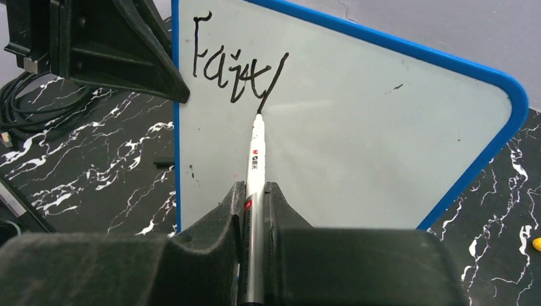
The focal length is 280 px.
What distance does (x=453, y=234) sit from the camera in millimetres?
392

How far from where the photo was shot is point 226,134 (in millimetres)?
224

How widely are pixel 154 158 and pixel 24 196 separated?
18.7 centimetres

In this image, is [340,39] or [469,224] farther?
[469,224]

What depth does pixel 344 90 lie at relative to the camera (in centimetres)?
16.2

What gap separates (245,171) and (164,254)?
0.203 m

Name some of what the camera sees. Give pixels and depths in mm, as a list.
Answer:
- whiteboard [370, 153]: 176 mm
- white marker [257, 150]: 164 mm

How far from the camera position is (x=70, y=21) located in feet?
0.520

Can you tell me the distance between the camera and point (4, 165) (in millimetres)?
430

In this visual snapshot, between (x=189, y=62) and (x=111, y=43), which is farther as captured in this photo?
(x=189, y=62)

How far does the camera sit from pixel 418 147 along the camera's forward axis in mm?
159

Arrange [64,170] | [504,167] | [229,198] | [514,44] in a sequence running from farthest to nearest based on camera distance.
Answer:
[514,44] > [504,167] > [64,170] > [229,198]

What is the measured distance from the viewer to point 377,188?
0.614ft

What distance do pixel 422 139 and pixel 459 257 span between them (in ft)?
1.034

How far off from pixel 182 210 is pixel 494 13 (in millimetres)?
631

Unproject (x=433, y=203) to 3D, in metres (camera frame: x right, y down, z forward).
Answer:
(0.102, 0.030, 0.173)

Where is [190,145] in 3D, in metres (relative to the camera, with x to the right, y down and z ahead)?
(-0.073, -0.010, 0.250)

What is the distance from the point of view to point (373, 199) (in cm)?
19.3
